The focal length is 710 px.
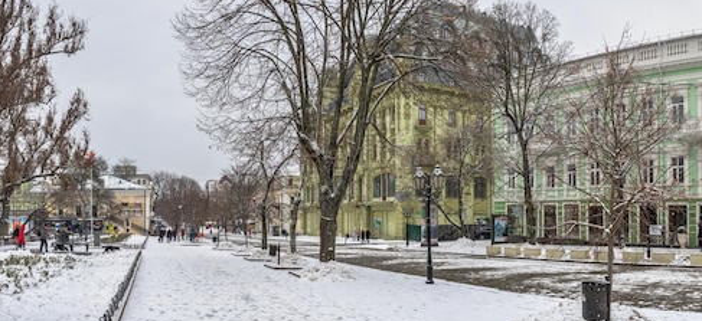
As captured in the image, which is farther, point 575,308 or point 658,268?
point 658,268

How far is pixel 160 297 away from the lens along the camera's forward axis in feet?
50.0

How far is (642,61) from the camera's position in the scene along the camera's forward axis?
139 feet

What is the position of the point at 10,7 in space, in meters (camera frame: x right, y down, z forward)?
(-16.79, -7.54, 34.85)

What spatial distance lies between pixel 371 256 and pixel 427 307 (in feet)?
70.7

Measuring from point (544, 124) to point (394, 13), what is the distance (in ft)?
72.0

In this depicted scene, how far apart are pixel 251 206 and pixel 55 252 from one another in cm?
2450

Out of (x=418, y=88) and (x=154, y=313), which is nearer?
(x=154, y=313)

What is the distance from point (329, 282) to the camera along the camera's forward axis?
1875 cm

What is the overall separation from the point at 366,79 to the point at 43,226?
2018cm

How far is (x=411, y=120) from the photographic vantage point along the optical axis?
5966cm

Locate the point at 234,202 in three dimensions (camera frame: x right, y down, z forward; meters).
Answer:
(-9.84, 3.52, 59.81)

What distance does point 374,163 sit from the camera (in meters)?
64.1

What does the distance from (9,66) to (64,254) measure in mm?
10209

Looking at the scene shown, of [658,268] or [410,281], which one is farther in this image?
[658,268]

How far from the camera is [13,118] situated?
3714 centimetres

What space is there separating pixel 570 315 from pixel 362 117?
12717 mm

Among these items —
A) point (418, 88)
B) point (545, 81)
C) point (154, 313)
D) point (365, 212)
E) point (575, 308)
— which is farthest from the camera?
point (365, 212)

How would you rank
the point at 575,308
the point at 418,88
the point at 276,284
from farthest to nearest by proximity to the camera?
the point at 418,88 > the point at 276,284 > the point at 575,308

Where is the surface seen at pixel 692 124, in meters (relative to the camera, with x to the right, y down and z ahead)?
(19.17, -2.03, 39.93)

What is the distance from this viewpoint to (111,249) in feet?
125

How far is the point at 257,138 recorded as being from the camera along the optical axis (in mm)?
24378

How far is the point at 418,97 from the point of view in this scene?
21998 mm
